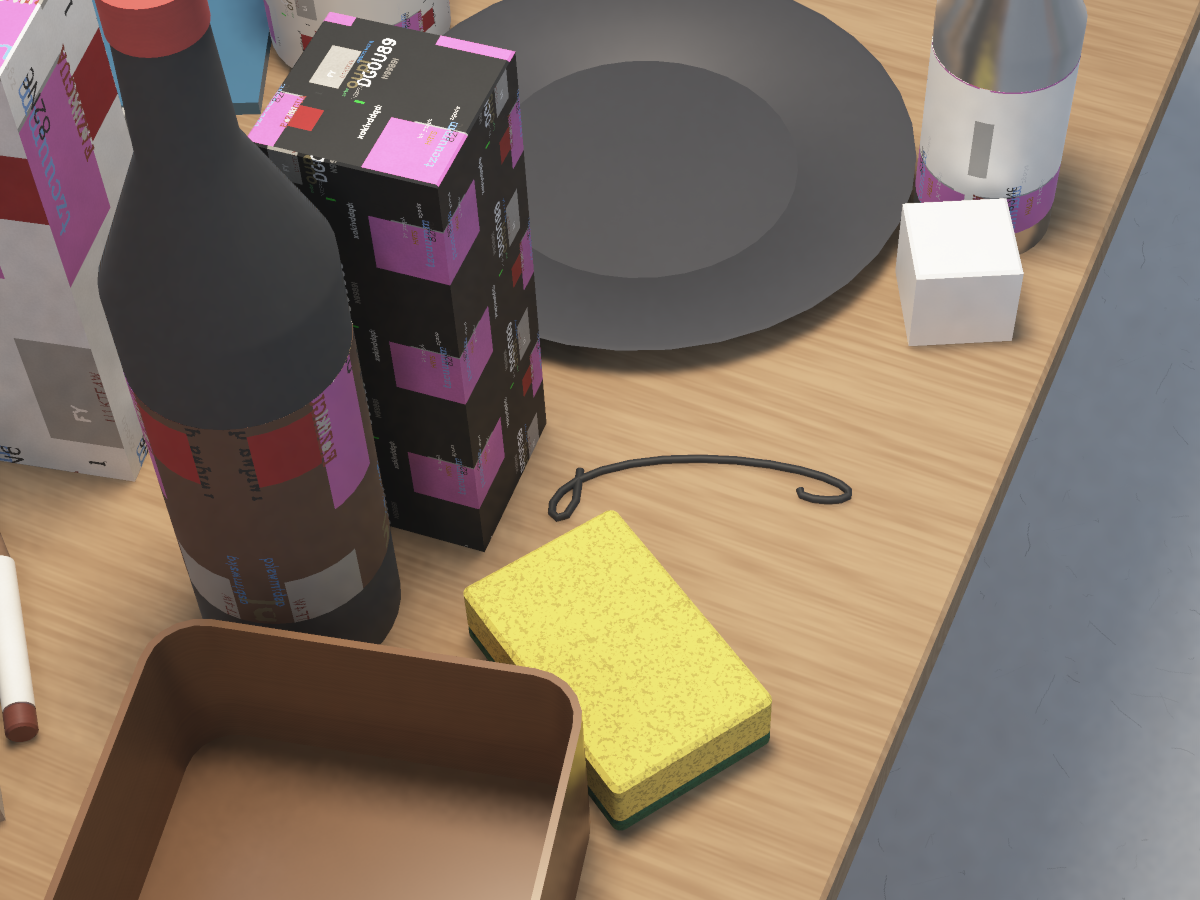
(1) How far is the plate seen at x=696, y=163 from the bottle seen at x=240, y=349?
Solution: 14.0 inches
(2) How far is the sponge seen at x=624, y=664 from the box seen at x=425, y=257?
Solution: 6.5 inches
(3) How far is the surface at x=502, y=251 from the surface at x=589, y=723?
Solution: 6.7 inches
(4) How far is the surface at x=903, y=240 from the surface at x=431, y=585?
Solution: 9.6 inches
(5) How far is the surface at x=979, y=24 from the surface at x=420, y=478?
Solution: 11.0 inches
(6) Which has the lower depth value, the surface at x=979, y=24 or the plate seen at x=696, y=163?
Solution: The surface at x=979, y=24
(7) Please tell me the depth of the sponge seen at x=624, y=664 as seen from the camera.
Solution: 29.8 inches
